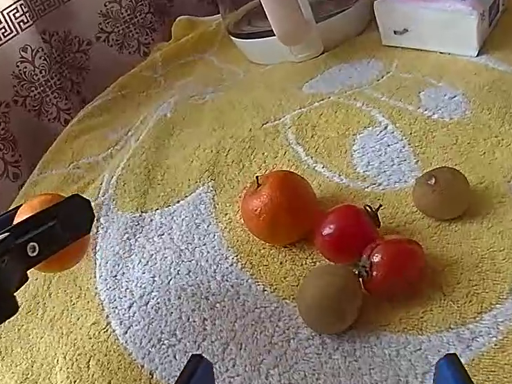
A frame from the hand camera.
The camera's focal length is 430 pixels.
Prompt: gripper aperture needed for the orange at 280,211?
a) 38mm
b) 80mm
c) 170mm
d) 358mm
Response: a) 38mm

